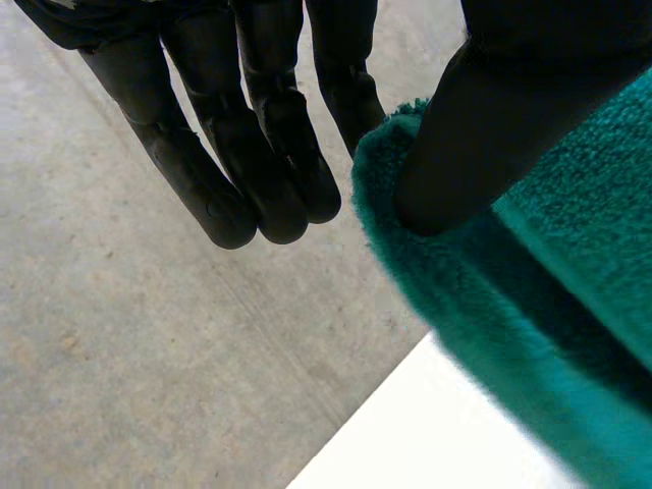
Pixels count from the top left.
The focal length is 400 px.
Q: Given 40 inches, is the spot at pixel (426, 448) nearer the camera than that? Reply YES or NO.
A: YES
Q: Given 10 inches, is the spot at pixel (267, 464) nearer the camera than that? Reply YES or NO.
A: NO
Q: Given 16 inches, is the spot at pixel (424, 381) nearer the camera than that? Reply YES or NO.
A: NO
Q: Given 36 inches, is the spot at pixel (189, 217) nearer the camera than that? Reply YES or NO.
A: YES
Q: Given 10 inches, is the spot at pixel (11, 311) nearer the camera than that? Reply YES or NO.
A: NO
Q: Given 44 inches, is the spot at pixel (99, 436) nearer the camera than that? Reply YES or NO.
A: YES
